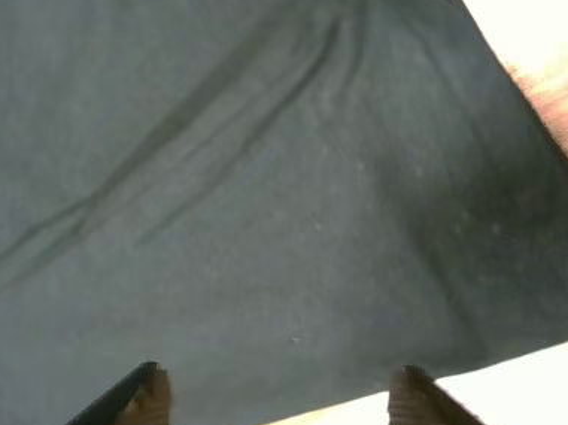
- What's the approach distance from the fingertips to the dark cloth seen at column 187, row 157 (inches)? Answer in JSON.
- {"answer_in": 6.0}
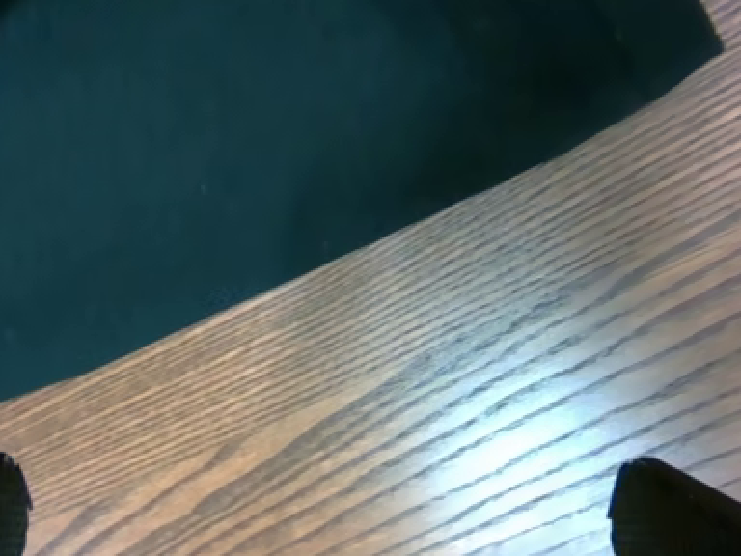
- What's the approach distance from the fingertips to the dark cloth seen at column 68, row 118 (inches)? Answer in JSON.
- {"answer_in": 5.4}
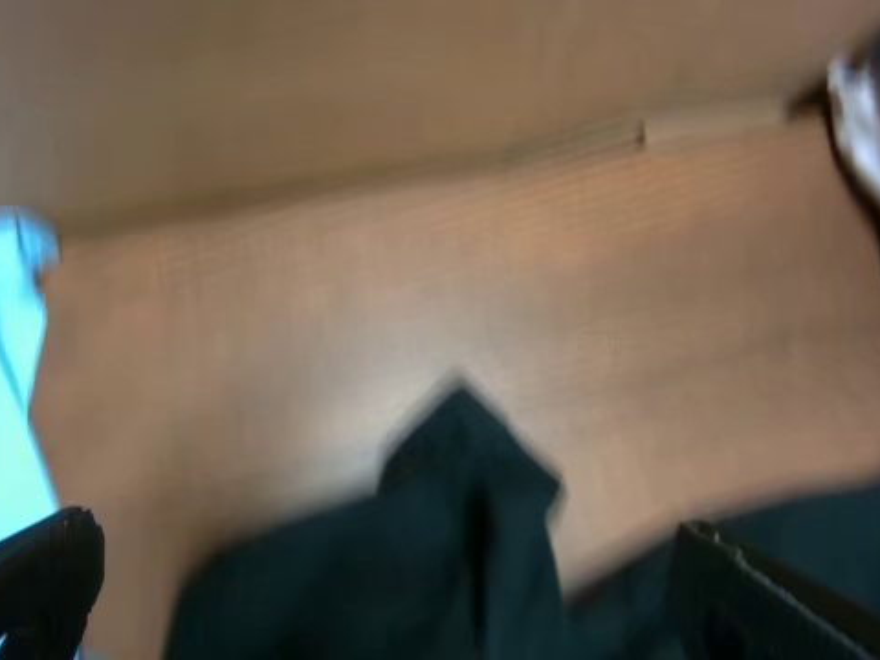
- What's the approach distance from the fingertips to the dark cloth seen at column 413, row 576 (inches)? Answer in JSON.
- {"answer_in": 6.3}
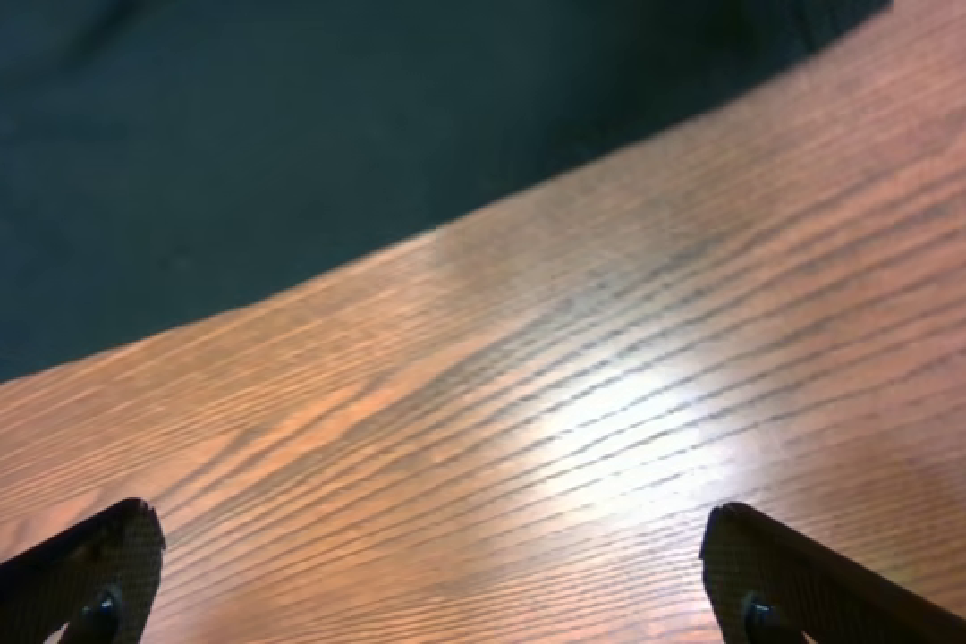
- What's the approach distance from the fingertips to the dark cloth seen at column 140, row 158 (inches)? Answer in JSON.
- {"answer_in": 6.4}
